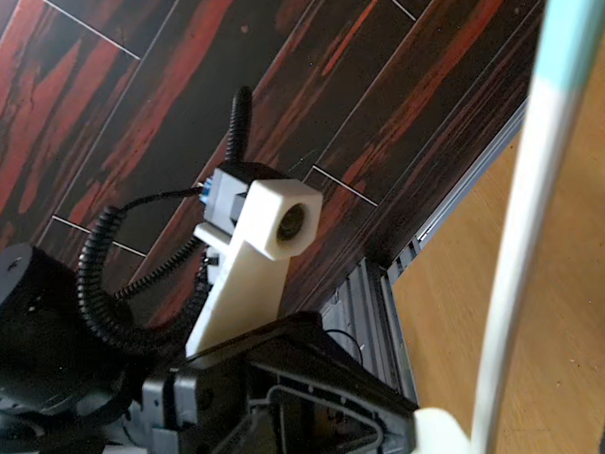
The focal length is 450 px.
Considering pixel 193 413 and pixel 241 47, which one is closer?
pixel 193 413

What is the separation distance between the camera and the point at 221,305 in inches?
8.03

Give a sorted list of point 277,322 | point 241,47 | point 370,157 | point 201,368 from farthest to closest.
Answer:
1. point 370,157
2. point 241,47
3. point 277,322
4. point 201,368

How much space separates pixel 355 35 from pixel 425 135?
0.163 m

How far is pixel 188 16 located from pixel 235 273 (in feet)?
1.353

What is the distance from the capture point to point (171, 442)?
0.202 metres

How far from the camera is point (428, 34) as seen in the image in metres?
0.530

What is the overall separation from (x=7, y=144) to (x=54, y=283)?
45.9 cm

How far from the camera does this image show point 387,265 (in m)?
0.684

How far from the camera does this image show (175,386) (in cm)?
20.0

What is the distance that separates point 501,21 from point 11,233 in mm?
668

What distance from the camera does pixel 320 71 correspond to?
559 millimetres

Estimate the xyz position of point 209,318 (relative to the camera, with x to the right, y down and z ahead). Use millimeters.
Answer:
(-34, 34, 204)

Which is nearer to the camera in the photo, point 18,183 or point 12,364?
point 12,364

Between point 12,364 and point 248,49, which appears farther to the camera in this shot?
point 248,49

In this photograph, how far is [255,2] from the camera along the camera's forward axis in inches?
20.35

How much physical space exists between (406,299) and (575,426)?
27.7 cm

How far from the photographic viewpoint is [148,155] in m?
0.620

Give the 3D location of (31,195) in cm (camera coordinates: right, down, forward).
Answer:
(-31.1, -4.1, 64.9)

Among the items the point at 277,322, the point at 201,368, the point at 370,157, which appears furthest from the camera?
the point at 370,157

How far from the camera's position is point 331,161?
2.050ft

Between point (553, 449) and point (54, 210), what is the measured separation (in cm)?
61.9

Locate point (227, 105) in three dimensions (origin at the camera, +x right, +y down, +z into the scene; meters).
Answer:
(-0.085, -0.141, 0.583)
